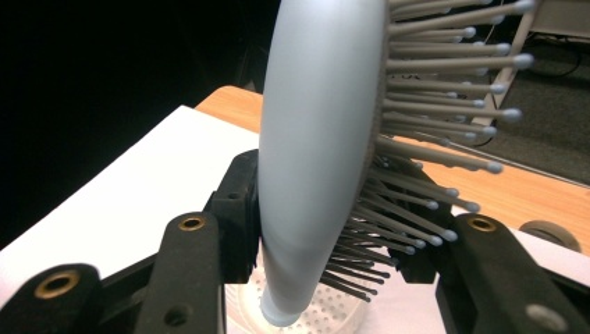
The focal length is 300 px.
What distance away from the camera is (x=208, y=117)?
50.7cm

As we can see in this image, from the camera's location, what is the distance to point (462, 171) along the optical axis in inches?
14.50

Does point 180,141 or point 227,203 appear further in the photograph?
point 180,141

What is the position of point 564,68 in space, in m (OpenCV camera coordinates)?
(1.267, -0.460, 1.412)

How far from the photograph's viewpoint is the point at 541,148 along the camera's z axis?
1.147 meters

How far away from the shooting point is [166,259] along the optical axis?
0.061 meters

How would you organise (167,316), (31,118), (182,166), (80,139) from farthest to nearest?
(80,139) → (31,118) → (182,166) → (167,316)

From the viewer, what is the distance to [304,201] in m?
0.062

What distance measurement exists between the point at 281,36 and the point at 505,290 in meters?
0.060

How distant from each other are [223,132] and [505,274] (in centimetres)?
44.9

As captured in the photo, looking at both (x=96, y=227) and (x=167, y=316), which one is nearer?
(x=167, y=316)

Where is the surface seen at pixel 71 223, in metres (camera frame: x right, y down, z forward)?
(-0.301, 0.077, 0.406)

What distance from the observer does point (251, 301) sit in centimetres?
27.9

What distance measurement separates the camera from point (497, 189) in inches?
13.51

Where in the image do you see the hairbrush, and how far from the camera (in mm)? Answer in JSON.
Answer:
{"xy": [316, 139], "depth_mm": 55}

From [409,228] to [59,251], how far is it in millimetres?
453

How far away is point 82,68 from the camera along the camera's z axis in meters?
0.894

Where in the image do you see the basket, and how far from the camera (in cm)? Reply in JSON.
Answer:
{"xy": [330, 315], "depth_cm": 26.6}

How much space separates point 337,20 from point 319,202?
3.3 cm
